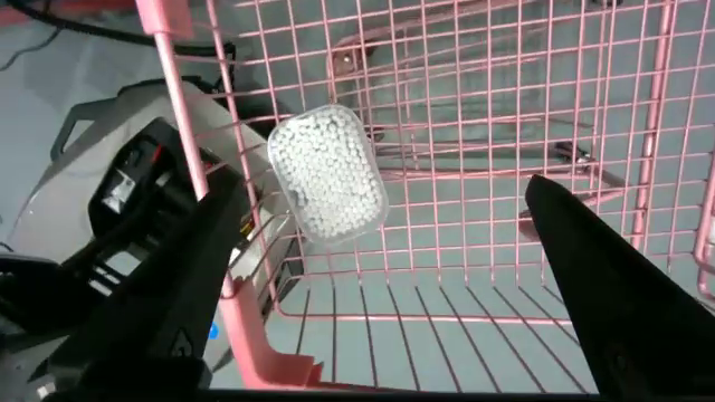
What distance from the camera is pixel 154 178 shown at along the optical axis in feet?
2.928

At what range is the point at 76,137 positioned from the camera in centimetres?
87.2

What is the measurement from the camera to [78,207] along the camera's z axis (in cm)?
87.8

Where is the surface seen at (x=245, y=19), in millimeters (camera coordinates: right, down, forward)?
(-260, -432, 858)

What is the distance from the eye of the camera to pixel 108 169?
2.755 feet

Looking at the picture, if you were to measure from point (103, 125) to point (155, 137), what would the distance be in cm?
10.1

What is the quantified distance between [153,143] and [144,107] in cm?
13.6

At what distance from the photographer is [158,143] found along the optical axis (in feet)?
2.783

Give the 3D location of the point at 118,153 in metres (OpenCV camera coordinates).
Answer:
(-0.540, -0.111, 0.830)

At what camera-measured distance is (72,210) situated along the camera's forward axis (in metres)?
0.885

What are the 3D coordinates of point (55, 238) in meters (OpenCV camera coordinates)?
(-0.753, 0.091, 0.912)

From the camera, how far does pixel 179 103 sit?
0.214 m

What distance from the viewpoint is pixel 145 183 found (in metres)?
0.896

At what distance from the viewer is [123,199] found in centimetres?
91.8
